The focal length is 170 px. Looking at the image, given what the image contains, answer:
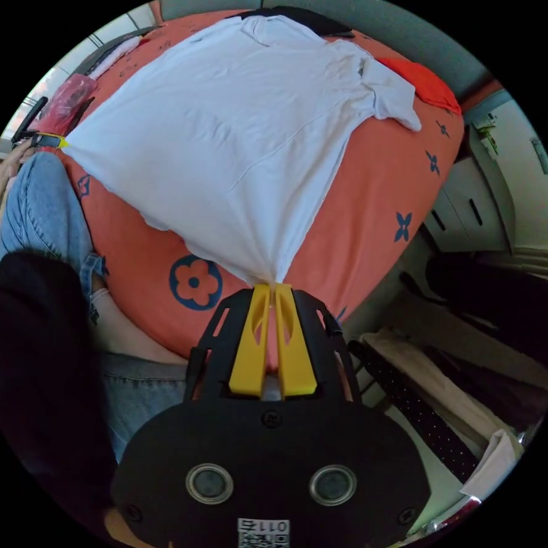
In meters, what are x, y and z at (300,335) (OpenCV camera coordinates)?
(0.013, 0.029, 0.078)

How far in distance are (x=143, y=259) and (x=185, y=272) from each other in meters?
0.075

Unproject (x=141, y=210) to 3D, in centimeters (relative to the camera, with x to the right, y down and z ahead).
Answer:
(-19.3, -9.7, 20.0)

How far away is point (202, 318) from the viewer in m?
0.230

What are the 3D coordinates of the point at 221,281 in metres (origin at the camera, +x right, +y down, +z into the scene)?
(-0.068, 0.009, 0.219)

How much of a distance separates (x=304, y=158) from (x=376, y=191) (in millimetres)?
111

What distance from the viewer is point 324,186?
0.651 feet

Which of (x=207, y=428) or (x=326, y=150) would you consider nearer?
(x=207, y=428)

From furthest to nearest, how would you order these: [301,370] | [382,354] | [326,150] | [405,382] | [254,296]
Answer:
[382,354], [405,382], [326,150], [254,296], [301,370]

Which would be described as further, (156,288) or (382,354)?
(382,354)

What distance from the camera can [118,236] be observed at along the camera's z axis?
0.209m

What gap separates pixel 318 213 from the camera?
207mm

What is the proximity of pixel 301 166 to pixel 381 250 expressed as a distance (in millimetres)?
160

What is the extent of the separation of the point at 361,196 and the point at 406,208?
0.292ft

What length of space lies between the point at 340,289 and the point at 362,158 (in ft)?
0.646

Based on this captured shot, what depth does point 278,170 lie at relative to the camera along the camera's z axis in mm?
197

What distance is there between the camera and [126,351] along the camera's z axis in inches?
8.23

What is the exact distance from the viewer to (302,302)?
98 millimetres

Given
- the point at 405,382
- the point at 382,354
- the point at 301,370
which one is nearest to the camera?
the point at 301,370

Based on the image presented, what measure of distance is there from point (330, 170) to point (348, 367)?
8.80 inches

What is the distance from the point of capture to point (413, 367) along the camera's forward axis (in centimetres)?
47.7

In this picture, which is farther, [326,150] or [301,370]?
[326,150]

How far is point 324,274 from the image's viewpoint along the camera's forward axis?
0.219 m
